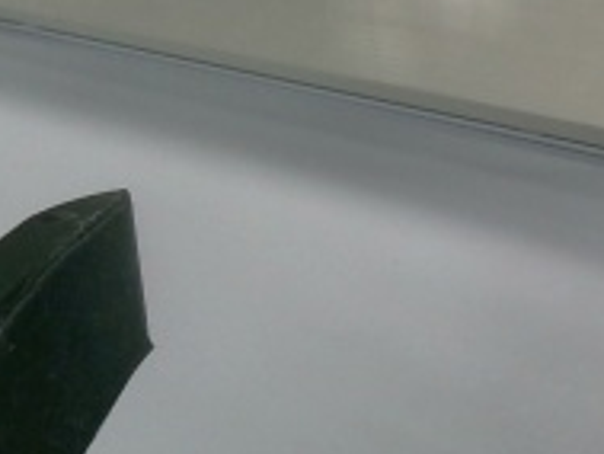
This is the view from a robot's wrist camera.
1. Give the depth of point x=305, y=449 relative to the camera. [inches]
Roughly 7.6in.
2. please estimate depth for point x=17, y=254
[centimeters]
Roughly 7.9cm.
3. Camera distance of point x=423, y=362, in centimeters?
Roughly 20.3cm.
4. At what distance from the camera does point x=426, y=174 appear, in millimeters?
Roughly 261mm.
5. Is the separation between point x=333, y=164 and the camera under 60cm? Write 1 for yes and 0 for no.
1
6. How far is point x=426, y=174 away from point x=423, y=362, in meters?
Roughly 0.084m.
